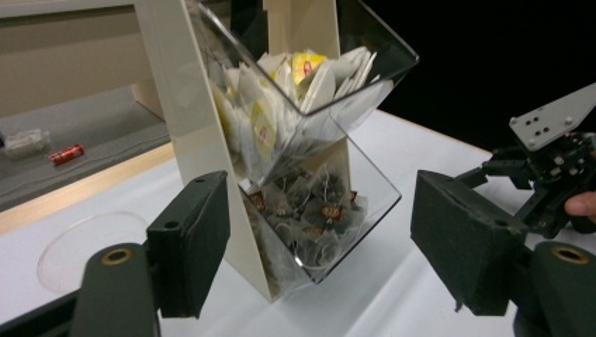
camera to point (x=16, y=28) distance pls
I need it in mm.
1121 mm
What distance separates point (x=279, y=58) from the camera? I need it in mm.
236 mm
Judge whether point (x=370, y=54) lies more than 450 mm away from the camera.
no
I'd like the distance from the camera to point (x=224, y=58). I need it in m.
0.174 m
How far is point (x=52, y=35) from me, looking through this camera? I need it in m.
1.199 m
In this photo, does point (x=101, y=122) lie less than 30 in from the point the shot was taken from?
no
